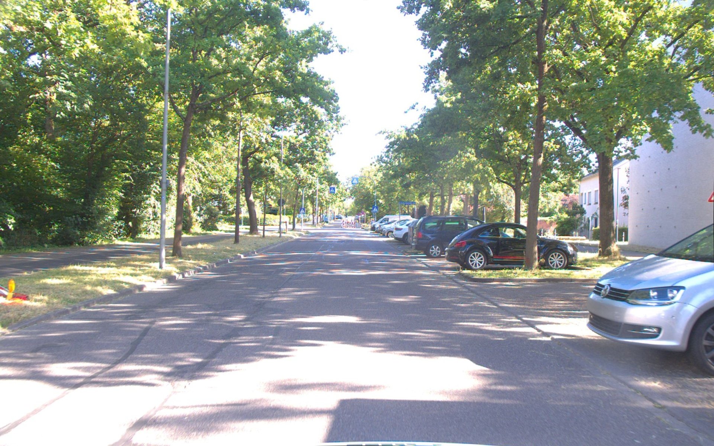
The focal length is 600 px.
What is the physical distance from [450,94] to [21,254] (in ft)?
76.4

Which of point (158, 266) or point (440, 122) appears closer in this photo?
point (158, 266)

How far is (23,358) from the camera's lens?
22.0 feet

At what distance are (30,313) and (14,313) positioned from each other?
24 centimetres

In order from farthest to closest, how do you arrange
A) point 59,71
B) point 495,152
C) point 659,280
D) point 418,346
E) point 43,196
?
point 495,152
point 43,196
point 59,71
point 418,346
point 659,280

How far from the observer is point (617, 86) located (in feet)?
44.8

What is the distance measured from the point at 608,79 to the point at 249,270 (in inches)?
465

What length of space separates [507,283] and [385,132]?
15.9 meters

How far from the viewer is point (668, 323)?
6.15m

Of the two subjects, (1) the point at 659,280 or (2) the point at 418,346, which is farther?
(2) the point at 418,346

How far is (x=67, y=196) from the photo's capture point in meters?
28.4

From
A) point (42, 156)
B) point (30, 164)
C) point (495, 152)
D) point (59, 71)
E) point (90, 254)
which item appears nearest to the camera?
point (59, 71)

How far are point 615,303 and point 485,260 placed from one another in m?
12.2

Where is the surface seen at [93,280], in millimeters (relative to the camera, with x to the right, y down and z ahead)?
(-5832, 1259, 12991)

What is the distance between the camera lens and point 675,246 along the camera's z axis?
767 centimetres

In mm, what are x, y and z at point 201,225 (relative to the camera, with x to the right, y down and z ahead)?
(-14816, 479, 55219)

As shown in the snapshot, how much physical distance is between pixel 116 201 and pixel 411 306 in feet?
91.6

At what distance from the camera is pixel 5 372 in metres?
6.11

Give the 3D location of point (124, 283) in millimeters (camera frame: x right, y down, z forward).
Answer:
(-5400, 1379, 13621)

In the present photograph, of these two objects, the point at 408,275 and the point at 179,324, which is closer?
the point at 179,324

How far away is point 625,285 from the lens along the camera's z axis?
666 cm

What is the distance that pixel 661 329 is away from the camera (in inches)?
245

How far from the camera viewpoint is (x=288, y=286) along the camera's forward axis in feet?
46.1
